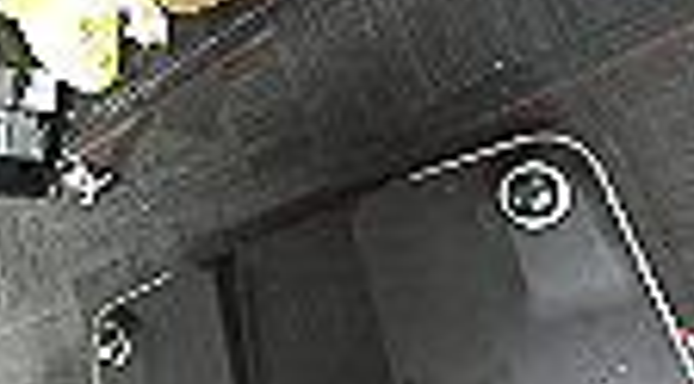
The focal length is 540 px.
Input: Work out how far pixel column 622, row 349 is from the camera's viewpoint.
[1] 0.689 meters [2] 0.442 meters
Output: [2] 0.442 meters
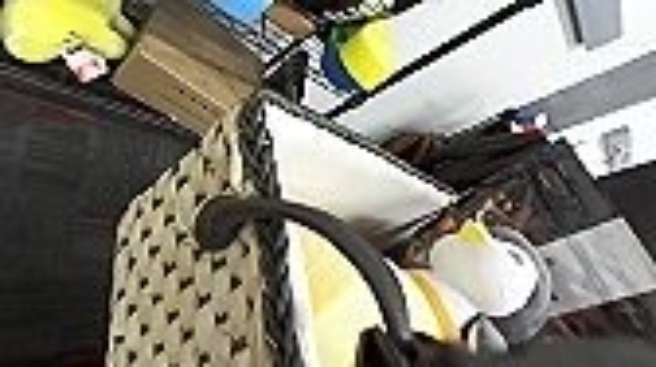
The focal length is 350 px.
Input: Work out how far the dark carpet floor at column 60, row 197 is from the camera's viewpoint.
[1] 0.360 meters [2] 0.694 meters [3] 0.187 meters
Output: [2] 0.694 meters
